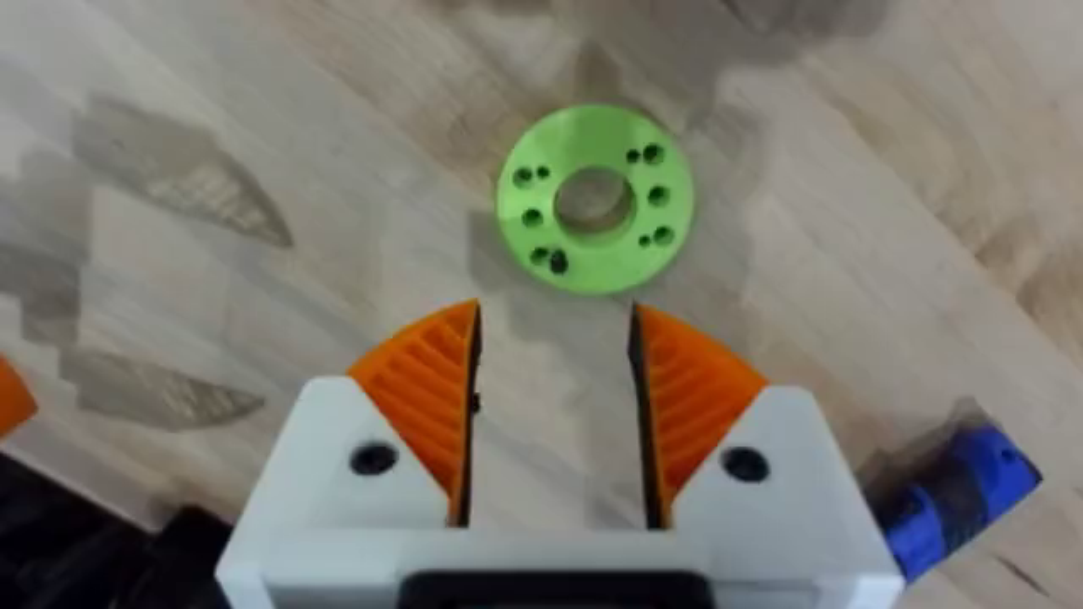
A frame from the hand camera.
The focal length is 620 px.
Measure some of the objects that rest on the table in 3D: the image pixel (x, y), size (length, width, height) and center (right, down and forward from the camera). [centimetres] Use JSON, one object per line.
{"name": "green round disc", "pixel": [571, 139], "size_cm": [8.5, 8.3, 2.3], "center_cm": [2.5, -4.8, 28.3]}

